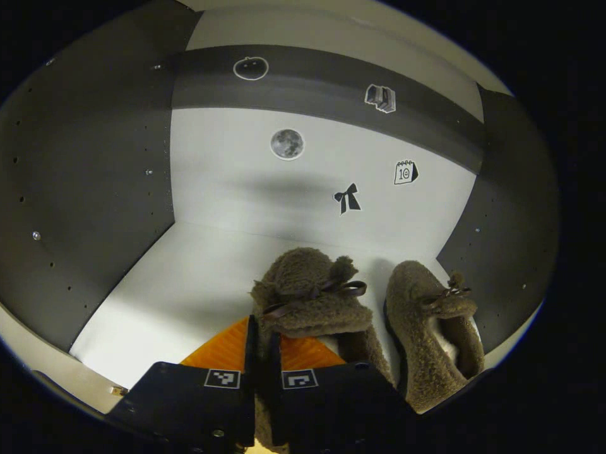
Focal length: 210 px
What's the z-distance of the surface at x=332, y=99 from the camera, in inches?
The camera is 7.6 inches from the surface at x=332, y=99.
What's the z-distance of the surface at x=340, y=318 from the camera, in inches?
The camera is 4.2 inches from the surface at x=340, y=318.
What's the z-distance of the surface at x=197, y=89 from the camera, in inches?
The camera is 6.6 inches from the surface at x=197, y=89.
What's the z-distance of the surface at x=177, y=200 from the camera, in inches?
The camera is 10.4 inches from the surface at x=177, y=200.
What's the z-distance of the surface at x=128, y=149 from the camera, in inches?
The camera is 5.2 inches from the surface at x=128, y=149.
